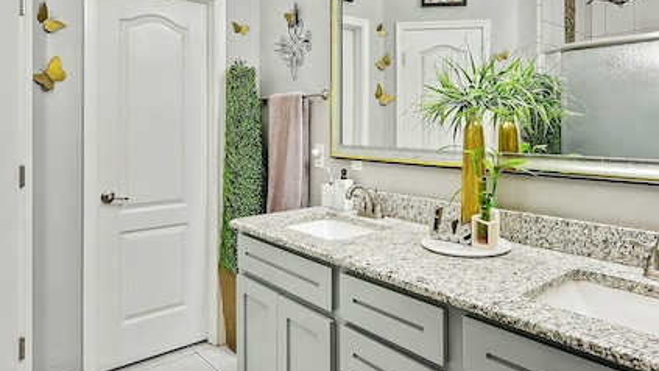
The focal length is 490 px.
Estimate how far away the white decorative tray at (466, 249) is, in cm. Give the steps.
Edge pixels: (421, 246), (512, 249)
True size ≈ 29.0 cm
Size in pixels = sqrt((512 - 421)^2 + (249 - 246)^2) = 91 px
Depth = focal length * true size / size in pixels = 490 * 29.0 / 91 = 156.2 cm
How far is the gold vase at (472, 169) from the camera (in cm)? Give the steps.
Edge pixels: (474, 115), (470, 222)
True size ≈ 36.9 cm
Size in pixels = sqrt((474 - 470)^2 + (222 - 115)^2) = 107 px
Depth = focal length * true size / size in pixels = 490 * 36.9 / 107 = 169.0 cm
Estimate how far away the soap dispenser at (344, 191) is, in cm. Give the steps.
Edge pixels: (345, 168), (340, 210)
True size ≈ 20.1 cm
Size in pixels = sqrt((345 - 340)^2 + (210 - 168)^2) = 42 px
Depth = focal length * true size / size in pixels = 490 * 20.1 / 42 = 234.5 cm
